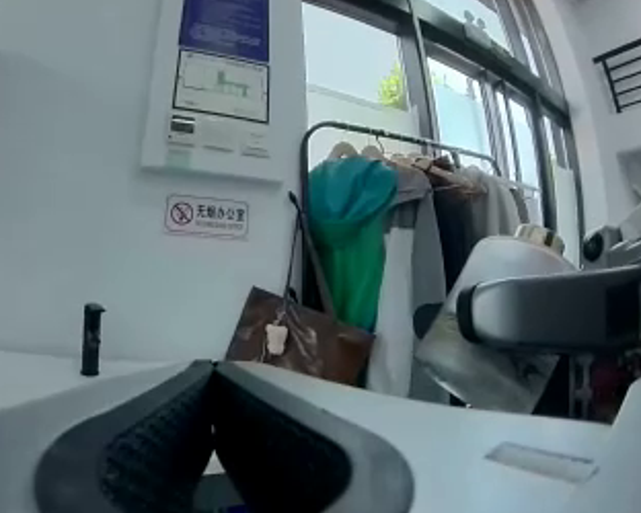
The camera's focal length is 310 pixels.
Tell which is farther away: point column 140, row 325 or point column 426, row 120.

point column 426, row 120

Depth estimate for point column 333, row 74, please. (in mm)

1503

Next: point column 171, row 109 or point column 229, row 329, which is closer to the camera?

point column 171, row 109

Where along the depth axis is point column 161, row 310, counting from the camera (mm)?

757

